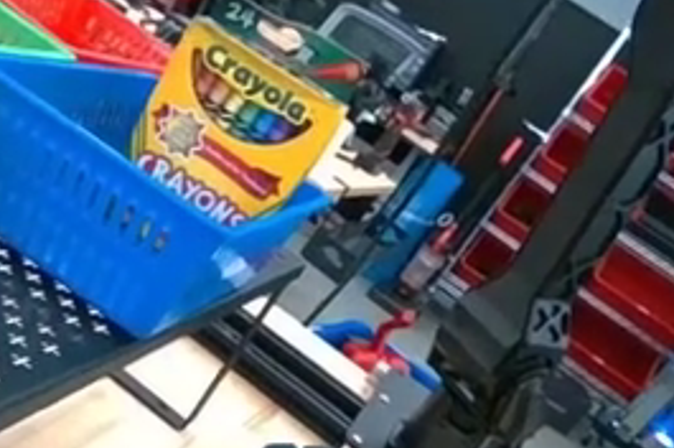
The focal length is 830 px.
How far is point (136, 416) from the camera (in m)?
0.53
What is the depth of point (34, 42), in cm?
35.5
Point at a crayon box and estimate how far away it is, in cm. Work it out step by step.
Position in the image: (222, 123)
Edges: (158, 83), (306, 176)
Apparent size = √((306 - 158)² + (176 - 83)²) = 175 px
Actual size ≈ 7.5 cm
Depth = focal length × actual size / apparent size = 830 × 7.5 / 175 = 35.6 cm
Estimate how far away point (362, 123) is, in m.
2.23
